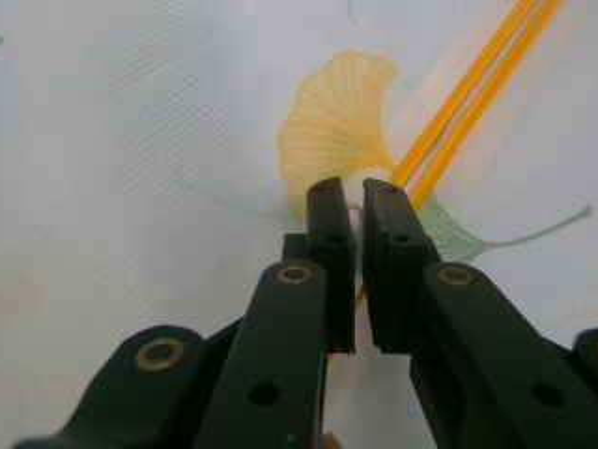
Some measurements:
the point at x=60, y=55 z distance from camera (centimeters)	12
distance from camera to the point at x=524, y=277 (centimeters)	11
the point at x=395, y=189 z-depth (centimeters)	9
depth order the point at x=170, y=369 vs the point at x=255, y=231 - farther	point at x=255, y=231
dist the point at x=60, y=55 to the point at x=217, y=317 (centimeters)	9
